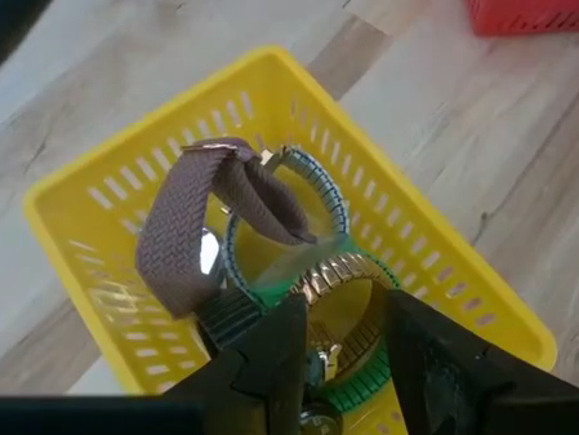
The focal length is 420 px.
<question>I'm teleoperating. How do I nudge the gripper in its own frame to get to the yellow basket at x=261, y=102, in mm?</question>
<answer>left 32, up 48 and forward 90</answer>
